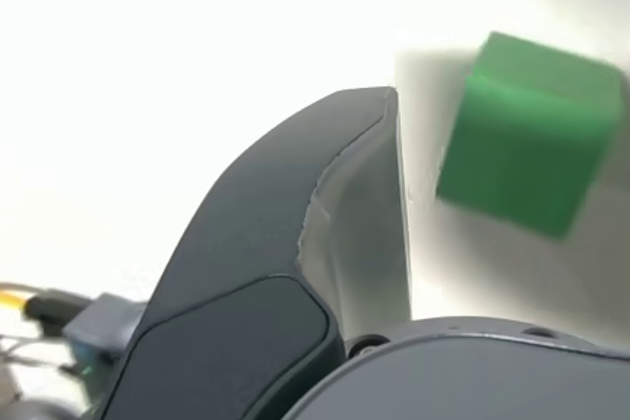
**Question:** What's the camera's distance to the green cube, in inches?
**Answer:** 5.7

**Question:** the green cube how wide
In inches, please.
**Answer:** 1.5

